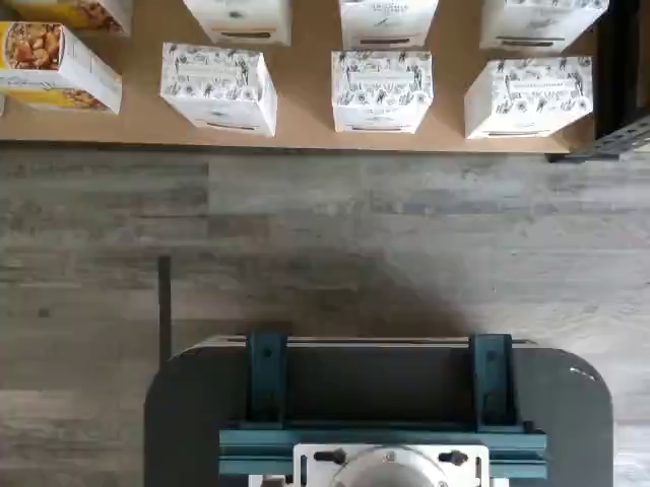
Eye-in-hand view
> What's the depth to the spot at pixel column 45, row 249?
1.017 m
> What's the depth to the spot at pixel column 298, row 463?
0.604 m
> What's the depth to the spot at pixel column 468, row 448?
0.597 m
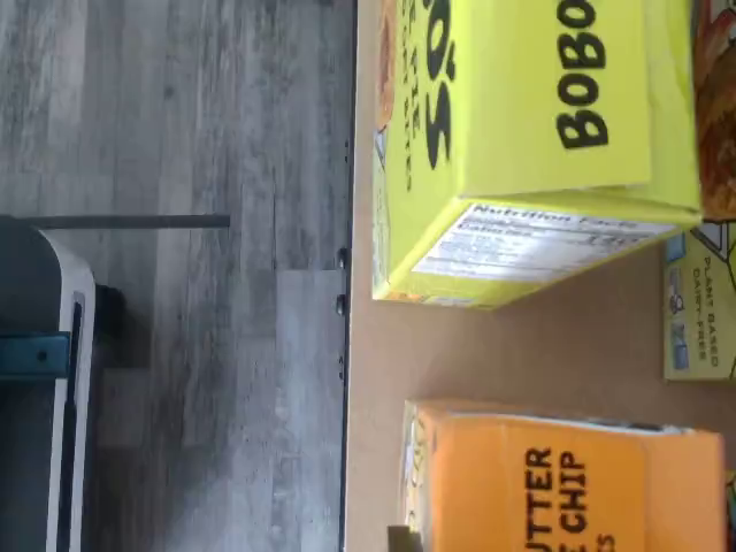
> What's the depth to the spot at pixel column 625, row 250?
0.158 m
> What's the depth to the spot at pixel column 204, row 252?
1.006 m
> What's the depth to the spot at pixel column 167, row 35?
1.060 m
